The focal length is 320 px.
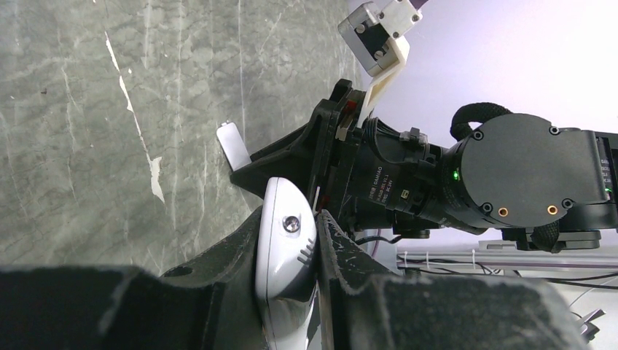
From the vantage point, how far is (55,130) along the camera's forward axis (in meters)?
0.166

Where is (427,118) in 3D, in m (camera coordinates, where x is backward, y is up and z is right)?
(-0.721, 0.134, 0.274)

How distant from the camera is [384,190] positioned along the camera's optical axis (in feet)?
0.749

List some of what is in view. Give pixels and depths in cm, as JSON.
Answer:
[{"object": "remote", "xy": [288, 248], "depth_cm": 10.4}]

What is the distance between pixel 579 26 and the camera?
0.564 metres

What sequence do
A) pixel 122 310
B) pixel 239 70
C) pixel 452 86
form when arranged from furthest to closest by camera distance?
pixel 452 86
pixel 239 70
pixel 122 310

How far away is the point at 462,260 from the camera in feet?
2.542

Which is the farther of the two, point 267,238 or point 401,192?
point 401,192

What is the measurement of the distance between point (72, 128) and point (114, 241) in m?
0.069

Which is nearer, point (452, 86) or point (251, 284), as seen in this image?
point (251, 284)

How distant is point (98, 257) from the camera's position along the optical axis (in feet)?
0.585

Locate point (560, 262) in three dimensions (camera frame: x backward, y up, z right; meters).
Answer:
(-0.679, -0.187, 0.552)

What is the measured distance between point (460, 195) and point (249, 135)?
0.696 ft

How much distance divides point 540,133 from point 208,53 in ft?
0.829

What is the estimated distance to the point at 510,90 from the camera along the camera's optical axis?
2.091 feet

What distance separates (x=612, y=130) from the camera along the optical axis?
59.4 cm

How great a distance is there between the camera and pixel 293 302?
0.105 m
